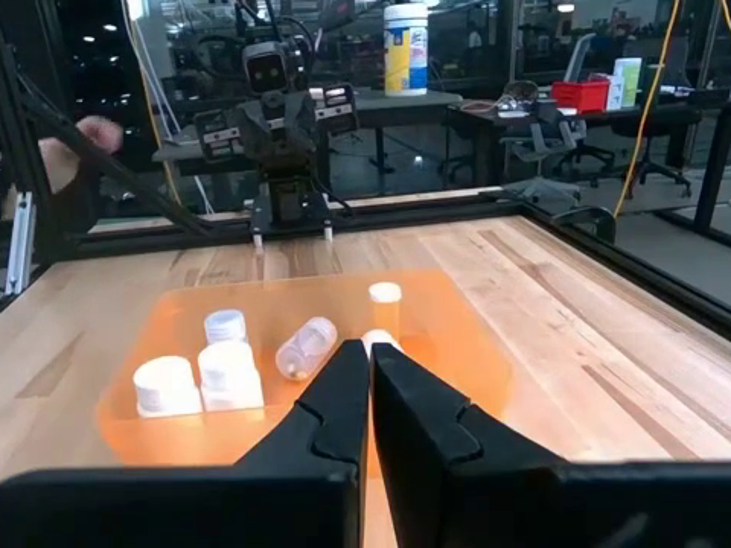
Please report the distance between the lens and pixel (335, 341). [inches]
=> 19
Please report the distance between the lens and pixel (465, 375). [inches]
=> 15
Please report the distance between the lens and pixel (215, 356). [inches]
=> 13
